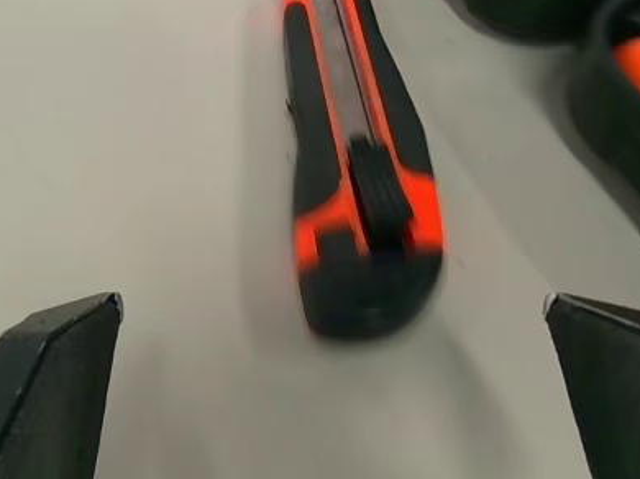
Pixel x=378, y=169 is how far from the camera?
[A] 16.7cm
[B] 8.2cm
A
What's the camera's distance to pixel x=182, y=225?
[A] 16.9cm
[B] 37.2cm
A
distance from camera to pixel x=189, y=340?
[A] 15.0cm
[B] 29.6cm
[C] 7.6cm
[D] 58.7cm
A
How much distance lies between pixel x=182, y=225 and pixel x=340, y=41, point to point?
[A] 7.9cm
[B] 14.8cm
A
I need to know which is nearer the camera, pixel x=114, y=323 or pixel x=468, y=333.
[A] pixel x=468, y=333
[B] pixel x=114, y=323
B
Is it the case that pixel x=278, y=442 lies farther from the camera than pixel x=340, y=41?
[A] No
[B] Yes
A
